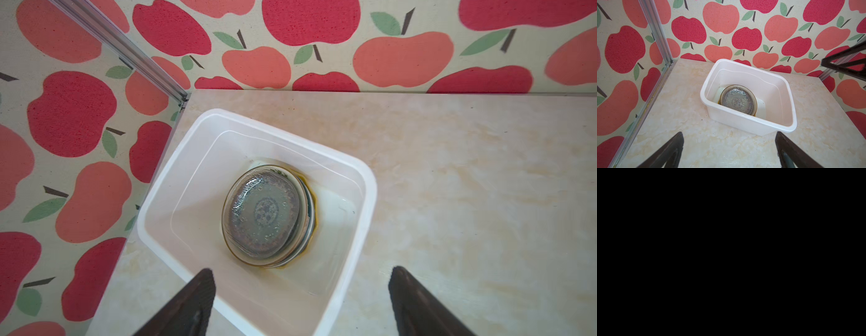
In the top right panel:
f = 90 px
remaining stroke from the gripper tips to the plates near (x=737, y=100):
32 centimetres
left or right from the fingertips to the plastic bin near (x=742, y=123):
right
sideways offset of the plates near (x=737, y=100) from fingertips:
right: 5 centimetres
